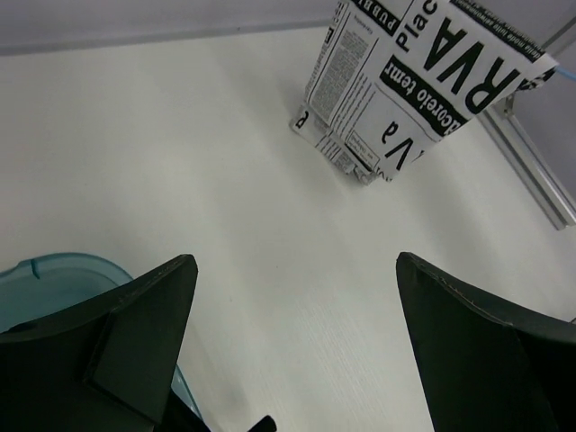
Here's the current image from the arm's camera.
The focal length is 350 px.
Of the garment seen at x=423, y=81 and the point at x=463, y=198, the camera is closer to the garment seen at x=423, y=81.
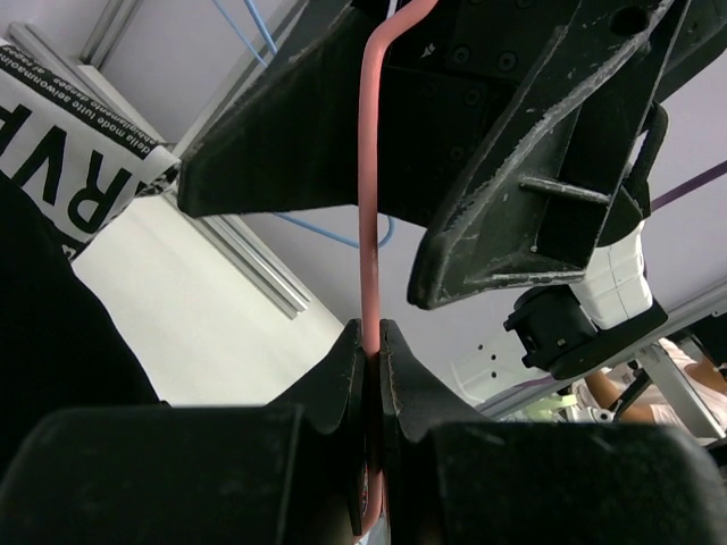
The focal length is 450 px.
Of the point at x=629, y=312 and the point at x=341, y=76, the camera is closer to the point at x=341, y=76.
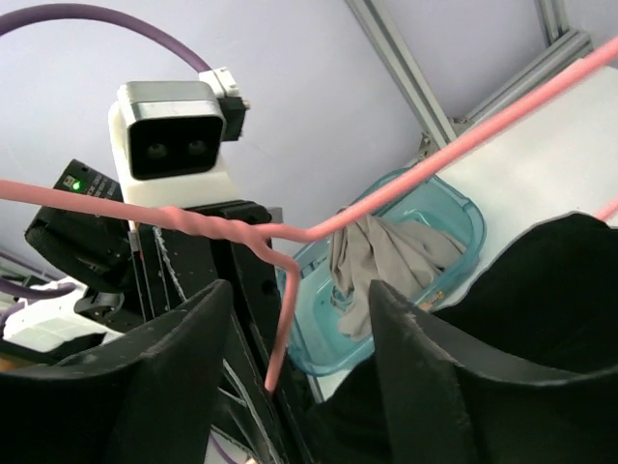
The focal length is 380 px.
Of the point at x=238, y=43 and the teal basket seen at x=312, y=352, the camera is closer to the point at x=238, y=43.
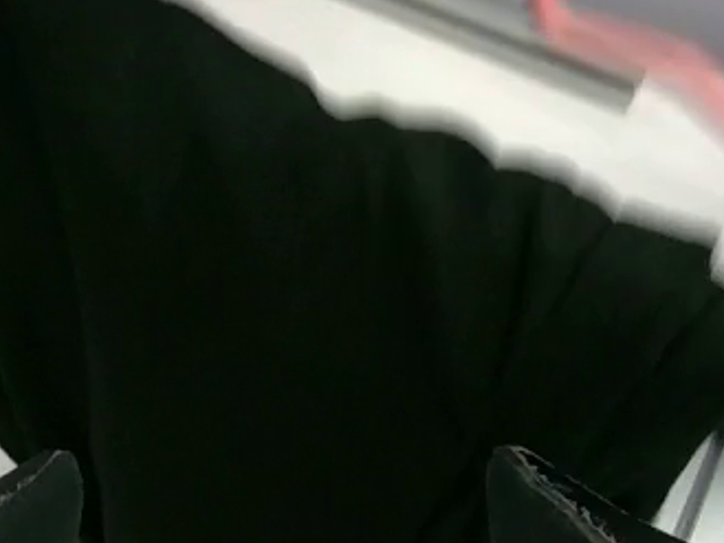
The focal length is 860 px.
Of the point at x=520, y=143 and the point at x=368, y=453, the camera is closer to the point at x=368, y=453.
